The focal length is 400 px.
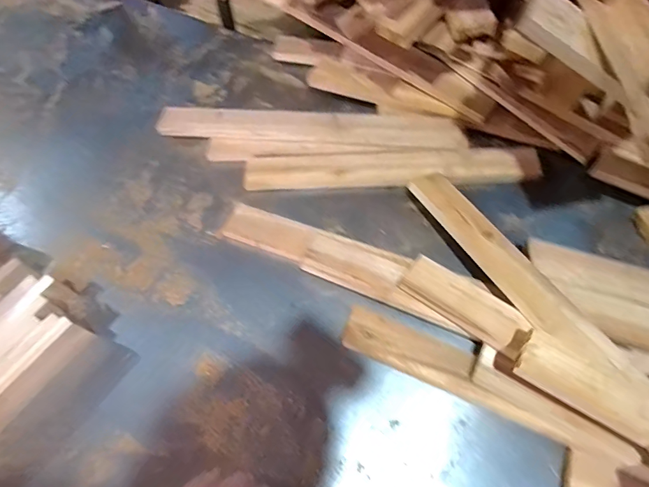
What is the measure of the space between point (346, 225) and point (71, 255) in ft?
1.508

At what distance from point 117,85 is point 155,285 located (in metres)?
0.515

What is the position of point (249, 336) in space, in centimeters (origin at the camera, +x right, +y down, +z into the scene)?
(-11.0, 13.6, 58.1)

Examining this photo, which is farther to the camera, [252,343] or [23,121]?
[23,121]

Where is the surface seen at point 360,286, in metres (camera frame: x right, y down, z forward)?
(0.053, 0.063, 0.582)

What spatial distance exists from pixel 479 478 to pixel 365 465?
14.2 centimetres

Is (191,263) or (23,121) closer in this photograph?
(191,263)

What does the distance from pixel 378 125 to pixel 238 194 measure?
0.289 meters

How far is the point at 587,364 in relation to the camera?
0.446m

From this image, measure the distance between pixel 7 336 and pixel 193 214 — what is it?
30.8 cm

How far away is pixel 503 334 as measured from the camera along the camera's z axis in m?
0.507

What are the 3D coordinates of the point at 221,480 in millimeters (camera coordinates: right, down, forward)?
(-117, 269, 449)

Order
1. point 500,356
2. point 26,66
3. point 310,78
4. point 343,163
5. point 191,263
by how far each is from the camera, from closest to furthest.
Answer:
1. point 500,356
2. point 191,263
3. point 343,163
4. point 310,78
5. point 26,66

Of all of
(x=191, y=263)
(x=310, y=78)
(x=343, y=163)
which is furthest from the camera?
(x=310, y=78)

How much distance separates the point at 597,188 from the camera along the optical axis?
2.190ft

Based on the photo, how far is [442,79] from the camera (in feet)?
2.413

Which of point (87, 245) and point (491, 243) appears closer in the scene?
point (491, 243)

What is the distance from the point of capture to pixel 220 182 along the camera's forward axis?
0.710 m

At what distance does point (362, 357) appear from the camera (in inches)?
21.61

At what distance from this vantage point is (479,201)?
2.192ft

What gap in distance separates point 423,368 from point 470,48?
22.15 inches

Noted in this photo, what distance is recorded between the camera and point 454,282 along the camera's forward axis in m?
0.557

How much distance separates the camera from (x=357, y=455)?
1.657 ft
